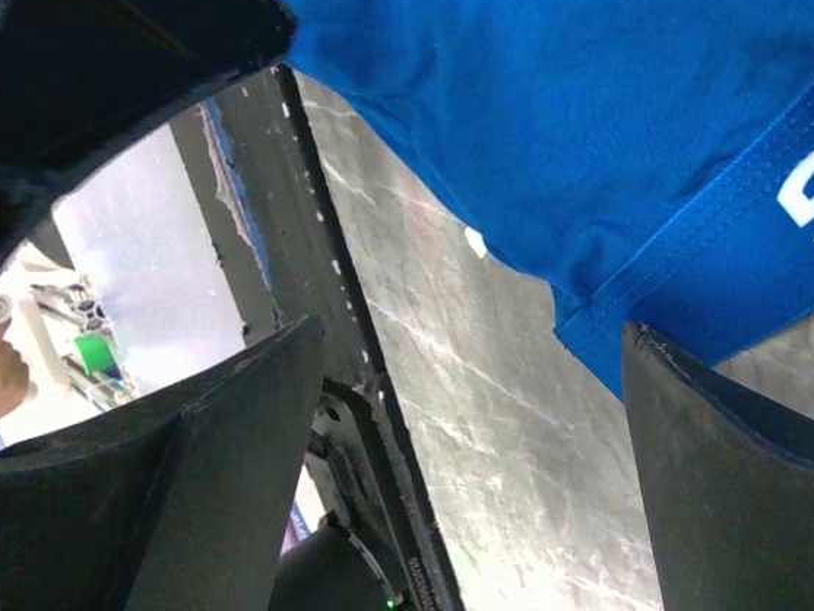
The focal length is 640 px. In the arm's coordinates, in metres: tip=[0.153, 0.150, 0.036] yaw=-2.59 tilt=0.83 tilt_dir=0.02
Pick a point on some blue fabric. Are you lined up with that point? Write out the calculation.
Blue fabric: at (573, 78)
Where the gripper would land, going straight down: (549, 289)
Offset right in the picture ≈ 0.008 m
Offset up in the picture ≈ 0.057 m
Picture right, in the arm's axes = (cos(yaw), sin(yaw)) = (cos(-2.59), sin(-2.59)) = (-0.852, -0.524)
Picture up, in the arm's axes = (-sin(yaw), cos(yaw)) = (0.524, -0.852)
Move = offset right × picture right + offset up × picture up = 0.008 × (-0.852, -0.524) + 0.057 × (0.524, -0.852) = (0.023, -0.053) m
New position = tip + move = (0.153, 0.150) + (0.023, -0.053) = (0.176, 0.097) m
Length of the move = √(0.023² + (-0.053)²) = 0.058 m
Lined up (within 0.02 m)? 0.058 ≥ 0.02, so no
